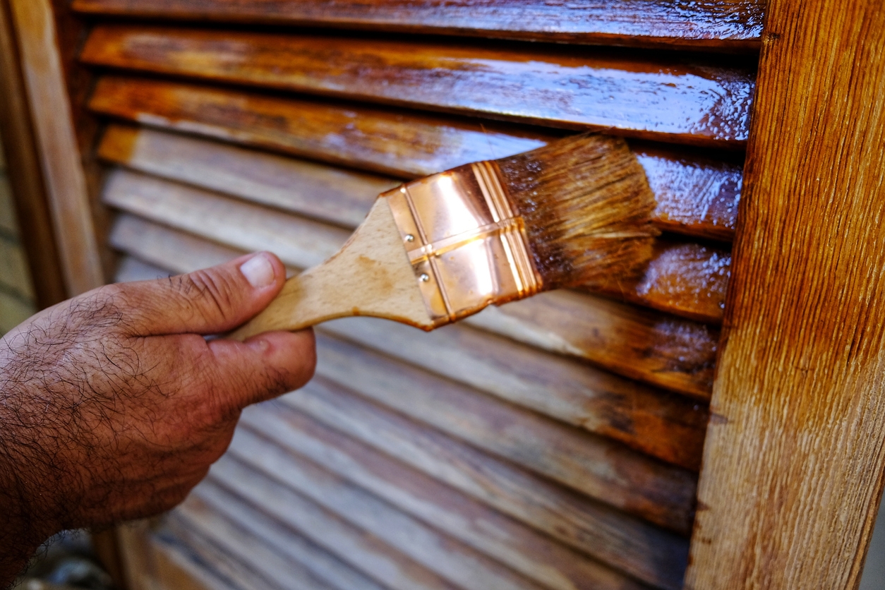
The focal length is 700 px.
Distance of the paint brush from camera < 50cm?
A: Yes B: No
A: Yes
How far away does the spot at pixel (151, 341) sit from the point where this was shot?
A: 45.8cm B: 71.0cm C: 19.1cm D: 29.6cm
D: 29.6cm
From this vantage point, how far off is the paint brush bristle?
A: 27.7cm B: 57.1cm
A: 27.7cm
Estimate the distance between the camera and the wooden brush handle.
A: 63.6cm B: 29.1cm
B: 29.1cm
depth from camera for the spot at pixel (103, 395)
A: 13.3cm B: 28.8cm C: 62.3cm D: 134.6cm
B: 28.8cm
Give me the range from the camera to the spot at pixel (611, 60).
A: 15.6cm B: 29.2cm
B: 29.2cm
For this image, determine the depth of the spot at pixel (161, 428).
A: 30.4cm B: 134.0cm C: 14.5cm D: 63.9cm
A: 30.4cm
